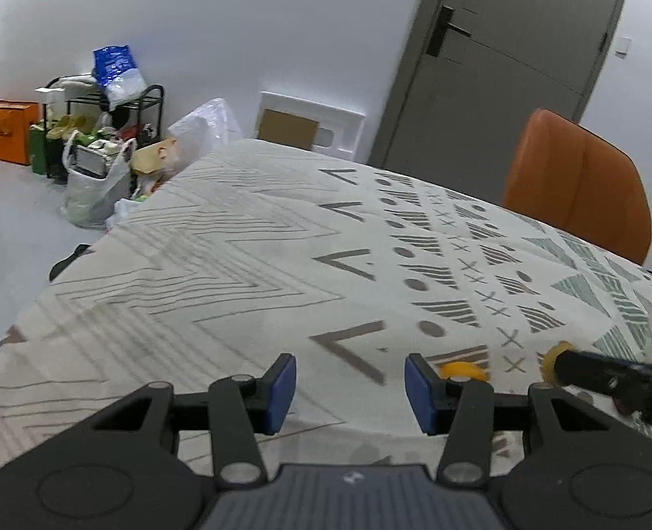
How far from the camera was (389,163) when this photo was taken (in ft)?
5.456

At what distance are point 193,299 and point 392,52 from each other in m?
1.523

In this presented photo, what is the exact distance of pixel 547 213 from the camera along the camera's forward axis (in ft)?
2.250

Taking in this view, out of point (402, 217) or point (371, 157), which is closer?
point (402, 217)

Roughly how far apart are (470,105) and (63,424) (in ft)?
5.625

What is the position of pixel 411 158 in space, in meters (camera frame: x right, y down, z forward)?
(0.381, -0.480, 1.636)

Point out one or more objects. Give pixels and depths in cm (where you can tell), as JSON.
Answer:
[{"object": "rack", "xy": [158, 99], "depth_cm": 148.4}, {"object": "patterned tablecloth", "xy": [264, 268], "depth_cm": 24.9}, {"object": "fruit", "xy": [555, 355]}, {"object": "orange chair", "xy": [580, 186], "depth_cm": 70.4}]

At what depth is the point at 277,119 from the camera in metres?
1.535

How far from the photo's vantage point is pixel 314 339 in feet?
0.669

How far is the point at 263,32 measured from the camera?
1374 mm

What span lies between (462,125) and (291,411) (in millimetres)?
1639

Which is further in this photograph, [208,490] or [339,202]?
[339,202]

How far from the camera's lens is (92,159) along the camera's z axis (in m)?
1.281

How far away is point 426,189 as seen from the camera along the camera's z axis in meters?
0.444

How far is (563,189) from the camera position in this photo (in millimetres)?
685

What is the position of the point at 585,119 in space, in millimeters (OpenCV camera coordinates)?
(1195, -690, 1367)

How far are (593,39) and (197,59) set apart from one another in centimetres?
181.5

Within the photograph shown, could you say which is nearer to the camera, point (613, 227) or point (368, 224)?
point (368, 224)
